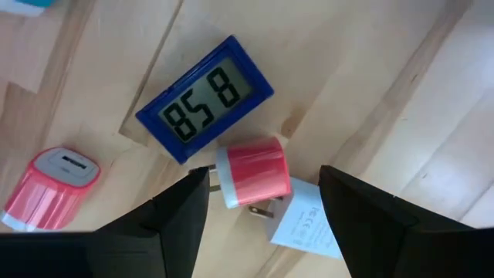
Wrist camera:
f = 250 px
Measured in the wrist cam image, the white charger block seen at column 299, row 230's vertical distance from the end effector's aim line is 0.050 meters down.
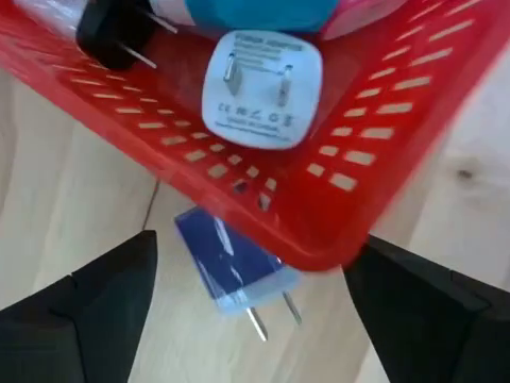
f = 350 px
Measured in the wrist cam image, the white plug adapter's vertical distance from the end effector's aim line is 0.052 meters up.
